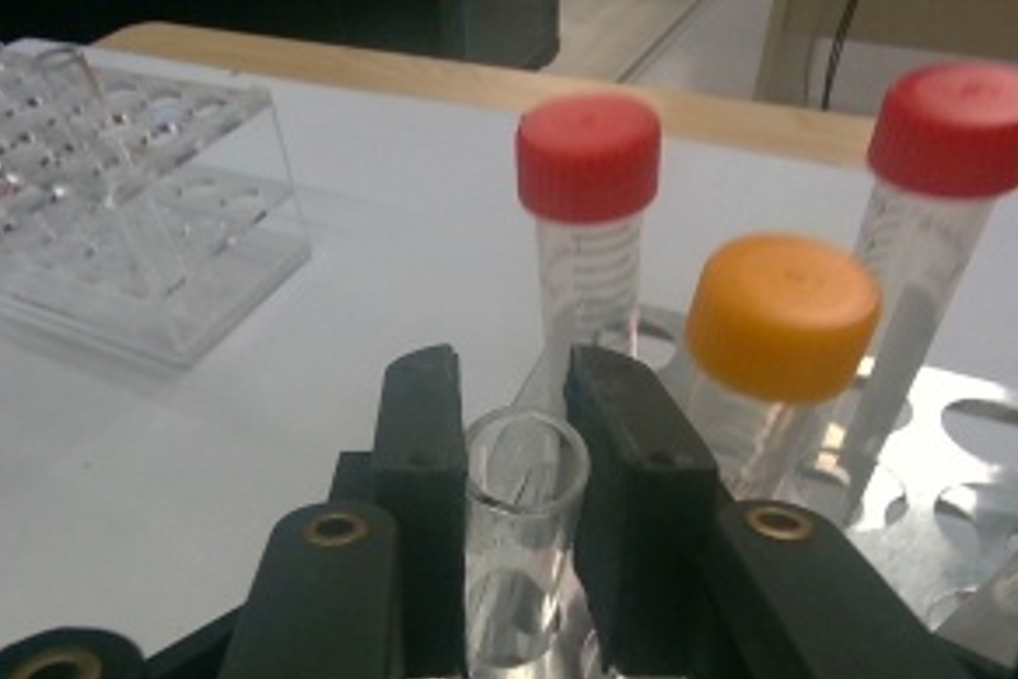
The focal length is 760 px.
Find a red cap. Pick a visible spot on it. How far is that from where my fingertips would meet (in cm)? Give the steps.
Where the fingertips would meet: pixel (517, 464), depth ~ 11.2 cm
Red cap: pixel (589, 134), depth ~ 10.7 cm
Ahead = object depth - fingertip depth = 10.7 - 11.2 = -0.5 cm
Right of the fingertips ~ 1.0 cm
Down from the fingertips ~ -4.7 cm
Total distance = sqrt(ahead**2 + right**2 + down**2) = sqrt((-0.5)**2 + 1.0**2 + (-4.7)**2) = 4.8 cm
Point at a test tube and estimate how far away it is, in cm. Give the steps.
Location: (785, 306)
Opposite edges: (685, 329), (836, 393)
Size in pixels = sqrt((836 - 685)**2 + (393 - 329)**2) = 164 px
True size ~ 1.9 cm
Distance from the camera = focal length * true size / size in pixels = 760 * 1.9 / 164 = 8.8 cm
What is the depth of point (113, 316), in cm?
29.2
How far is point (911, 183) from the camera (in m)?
0.108
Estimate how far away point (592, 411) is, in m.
0.090
